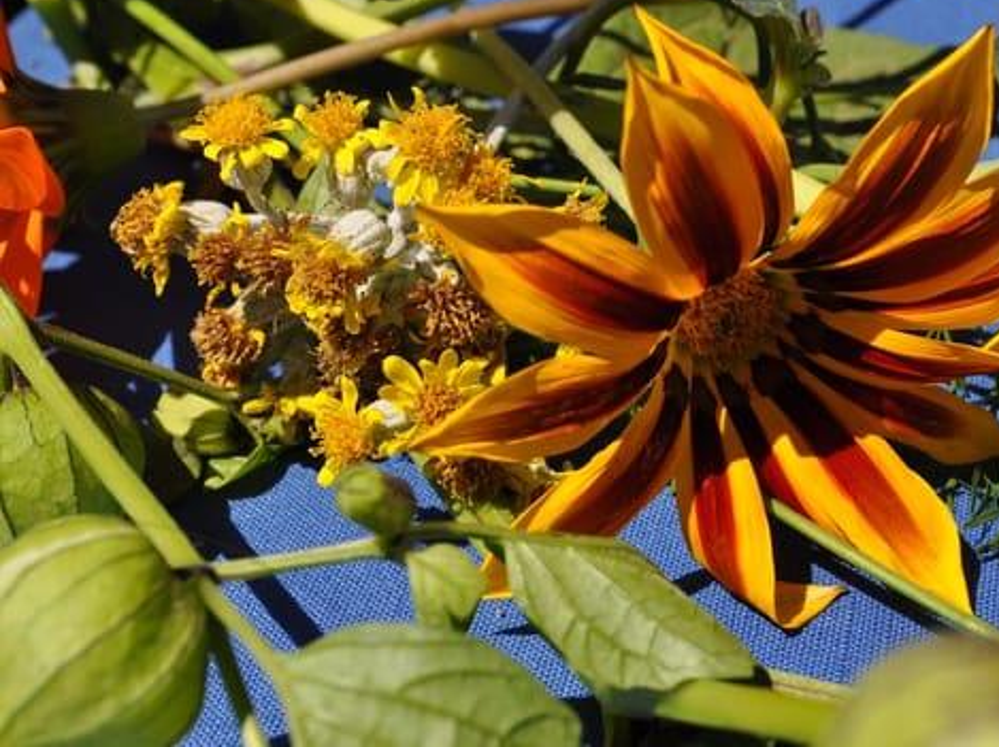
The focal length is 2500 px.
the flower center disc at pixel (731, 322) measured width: 14 mm
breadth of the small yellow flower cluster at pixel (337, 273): 44 mm
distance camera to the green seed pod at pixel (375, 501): 253 mm
